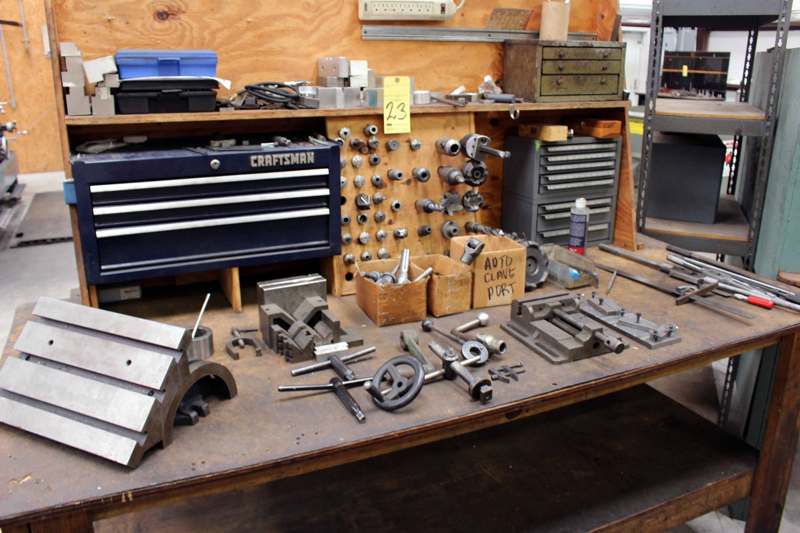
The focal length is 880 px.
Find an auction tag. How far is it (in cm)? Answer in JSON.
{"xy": [397, 105], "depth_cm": 218.7}
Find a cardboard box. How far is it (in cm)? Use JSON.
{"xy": [494, 269], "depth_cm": 210.1}
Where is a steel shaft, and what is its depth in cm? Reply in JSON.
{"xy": [328, 362], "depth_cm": 184.2}
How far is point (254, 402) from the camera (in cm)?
171.3
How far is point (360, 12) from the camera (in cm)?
225.3
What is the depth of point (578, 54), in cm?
233.7
